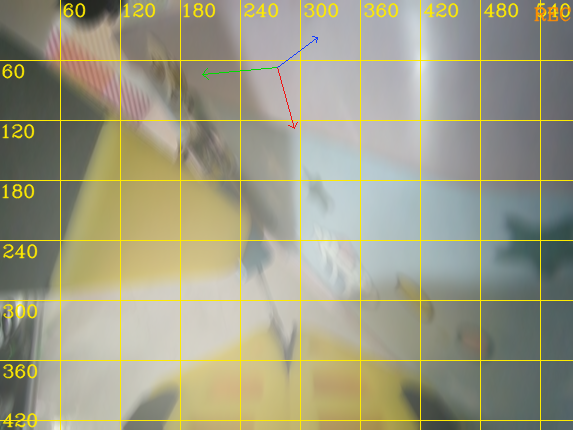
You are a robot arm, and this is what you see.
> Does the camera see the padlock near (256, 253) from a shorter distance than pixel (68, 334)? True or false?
True.
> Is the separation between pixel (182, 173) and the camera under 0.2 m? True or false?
True.
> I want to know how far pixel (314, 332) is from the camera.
Roughly 0.086 m.
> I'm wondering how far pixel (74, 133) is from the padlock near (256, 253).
Roughly 0.054 m.
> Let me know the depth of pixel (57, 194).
Roughly 0.068 m.
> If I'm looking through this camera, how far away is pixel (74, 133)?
Roughly 0.069 m.
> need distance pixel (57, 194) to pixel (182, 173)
Roughly 0.025 m.
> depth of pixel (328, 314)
Roughly 0.160 m.
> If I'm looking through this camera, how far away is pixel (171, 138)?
Roughly 0.461 m.
